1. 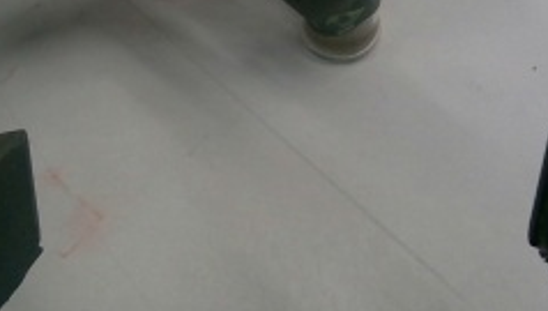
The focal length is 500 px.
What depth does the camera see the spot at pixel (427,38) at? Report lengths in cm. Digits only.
26.4

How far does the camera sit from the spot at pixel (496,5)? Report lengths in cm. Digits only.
27.2

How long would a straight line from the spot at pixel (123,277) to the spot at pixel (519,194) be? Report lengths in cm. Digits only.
16.8

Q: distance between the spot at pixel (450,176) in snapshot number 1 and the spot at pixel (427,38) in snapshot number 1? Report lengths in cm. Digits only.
8.1

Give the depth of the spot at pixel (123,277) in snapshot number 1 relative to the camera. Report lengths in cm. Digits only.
20.7

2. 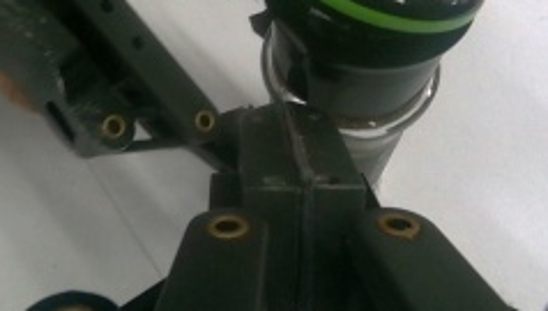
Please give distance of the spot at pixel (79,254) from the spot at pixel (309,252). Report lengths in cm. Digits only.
12.5

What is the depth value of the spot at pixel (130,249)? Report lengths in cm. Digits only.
17.7

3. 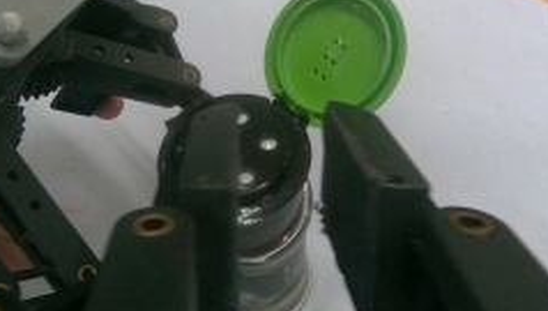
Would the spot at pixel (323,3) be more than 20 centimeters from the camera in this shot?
Nope

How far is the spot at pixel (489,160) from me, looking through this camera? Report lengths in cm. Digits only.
24.4

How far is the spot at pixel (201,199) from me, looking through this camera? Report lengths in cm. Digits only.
7.3

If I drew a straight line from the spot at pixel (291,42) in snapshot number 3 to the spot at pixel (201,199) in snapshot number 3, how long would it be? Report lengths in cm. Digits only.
7.8

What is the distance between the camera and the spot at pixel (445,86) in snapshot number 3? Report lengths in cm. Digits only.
26.8

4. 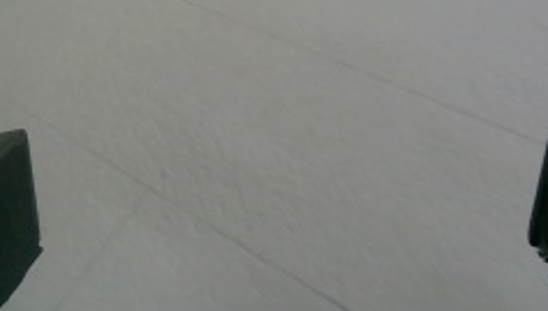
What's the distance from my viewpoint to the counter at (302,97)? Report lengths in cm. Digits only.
22.0

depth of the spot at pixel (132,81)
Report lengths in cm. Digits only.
23.2

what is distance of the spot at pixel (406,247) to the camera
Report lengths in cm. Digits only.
18.7

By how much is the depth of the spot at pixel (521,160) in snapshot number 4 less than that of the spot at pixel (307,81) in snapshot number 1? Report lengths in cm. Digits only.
5.4

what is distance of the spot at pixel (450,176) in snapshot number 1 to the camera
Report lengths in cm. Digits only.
22.4

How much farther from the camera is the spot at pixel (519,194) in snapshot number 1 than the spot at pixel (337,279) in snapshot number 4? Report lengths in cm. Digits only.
3.5

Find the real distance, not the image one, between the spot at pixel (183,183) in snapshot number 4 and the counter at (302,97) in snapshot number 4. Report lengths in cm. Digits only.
6.4

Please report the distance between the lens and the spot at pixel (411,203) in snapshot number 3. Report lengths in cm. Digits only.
7.5

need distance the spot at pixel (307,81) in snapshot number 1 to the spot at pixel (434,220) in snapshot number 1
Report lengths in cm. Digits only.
8.9

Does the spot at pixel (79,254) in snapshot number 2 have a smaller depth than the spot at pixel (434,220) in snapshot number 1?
Yep

